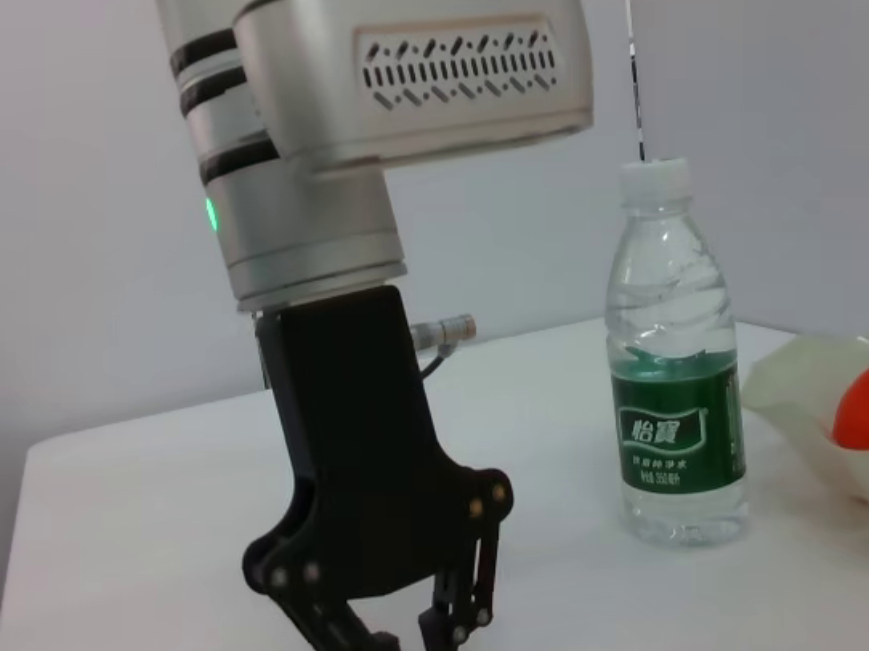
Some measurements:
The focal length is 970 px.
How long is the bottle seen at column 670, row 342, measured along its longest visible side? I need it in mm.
about 175 millimetres
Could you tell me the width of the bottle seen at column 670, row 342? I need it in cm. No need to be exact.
about 6 centimetres
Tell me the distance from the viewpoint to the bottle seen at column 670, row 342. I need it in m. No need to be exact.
about 0.43 metres
